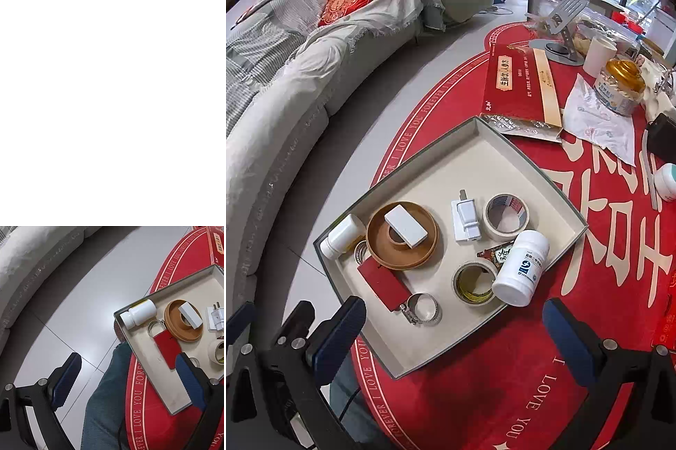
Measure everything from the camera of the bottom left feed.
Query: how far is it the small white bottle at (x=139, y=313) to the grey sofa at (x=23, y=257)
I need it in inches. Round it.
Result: 24 inches
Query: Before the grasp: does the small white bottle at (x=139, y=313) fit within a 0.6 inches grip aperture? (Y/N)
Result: N
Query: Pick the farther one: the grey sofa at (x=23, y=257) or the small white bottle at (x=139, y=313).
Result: the grey sofa
